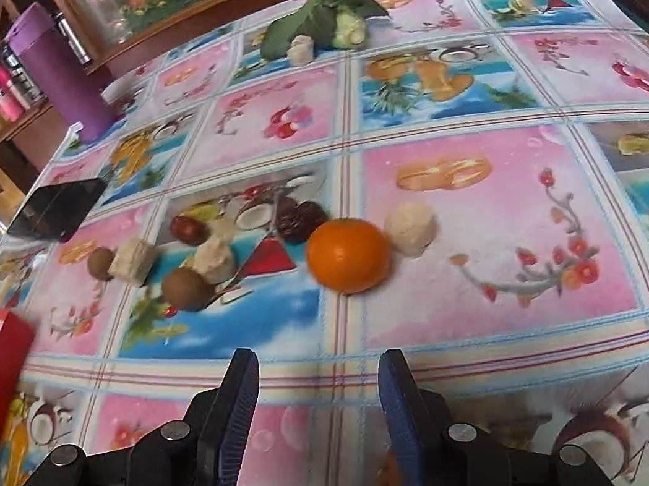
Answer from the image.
the orange at (349, 257) est. width: 3.6 cm
more remote of the orange at (349, 257) and the purple flask at (43, 51): the purple flask
real distance the purple flask at (43, 51) to the orange at (349, 257): 48.9 cm
